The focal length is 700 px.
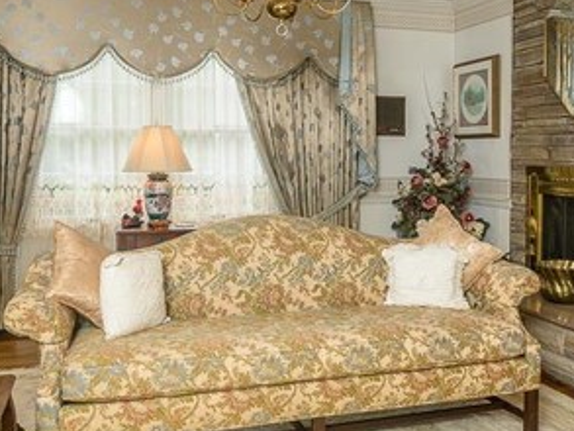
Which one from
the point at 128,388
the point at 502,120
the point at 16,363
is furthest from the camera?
the point at 502,120

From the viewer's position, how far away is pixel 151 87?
17.1ft

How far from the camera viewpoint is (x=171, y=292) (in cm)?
332

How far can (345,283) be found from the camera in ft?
11.7

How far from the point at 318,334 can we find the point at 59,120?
9.80ft

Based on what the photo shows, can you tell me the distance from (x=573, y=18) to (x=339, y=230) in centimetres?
222

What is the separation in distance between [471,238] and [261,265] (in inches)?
42.6

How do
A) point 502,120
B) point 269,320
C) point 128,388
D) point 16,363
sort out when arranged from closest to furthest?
point 128,388 → point 269,320 → point 16,363 → point 502,120

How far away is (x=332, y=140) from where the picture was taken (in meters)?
5.59

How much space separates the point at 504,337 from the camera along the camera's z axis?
3.11m

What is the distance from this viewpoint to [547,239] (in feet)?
16.1

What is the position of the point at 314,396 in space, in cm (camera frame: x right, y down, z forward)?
(11, 72, 286)

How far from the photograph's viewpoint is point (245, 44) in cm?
527

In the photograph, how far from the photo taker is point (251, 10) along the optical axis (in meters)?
5.25

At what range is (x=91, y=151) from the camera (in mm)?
5129

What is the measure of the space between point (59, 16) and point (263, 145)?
5.70 feet

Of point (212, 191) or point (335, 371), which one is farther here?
point (212, 191)

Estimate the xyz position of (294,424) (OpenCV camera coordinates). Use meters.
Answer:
(0.04, 0.93, 3.21)

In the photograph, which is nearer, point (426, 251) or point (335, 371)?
point (335, 371)

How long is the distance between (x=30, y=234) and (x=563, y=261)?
144 inches

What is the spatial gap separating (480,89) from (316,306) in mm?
2811

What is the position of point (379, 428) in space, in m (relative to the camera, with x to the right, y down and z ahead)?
(0.40, 0.91, 3.08)
